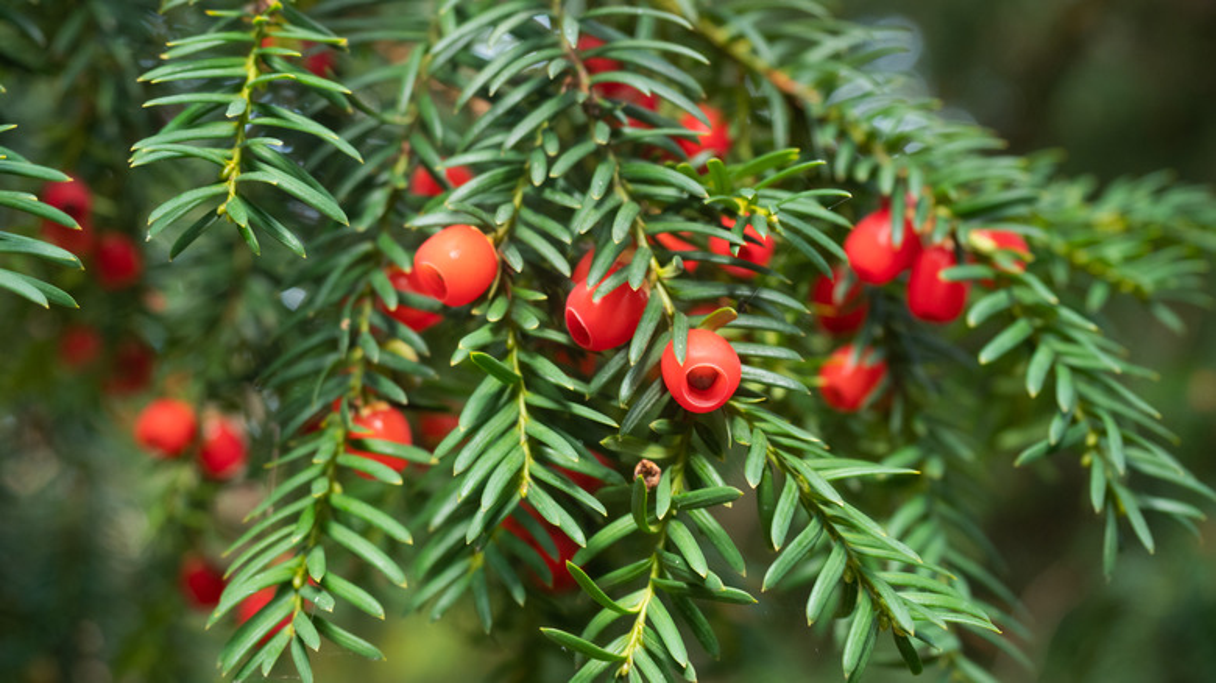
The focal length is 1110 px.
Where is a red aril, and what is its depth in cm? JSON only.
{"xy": [880, 248], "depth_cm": 15.4}
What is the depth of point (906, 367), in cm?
17.1
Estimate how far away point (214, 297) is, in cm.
20.2
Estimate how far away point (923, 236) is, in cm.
16.2
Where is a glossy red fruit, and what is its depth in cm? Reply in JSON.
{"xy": [602, 312], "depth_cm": 12.7}
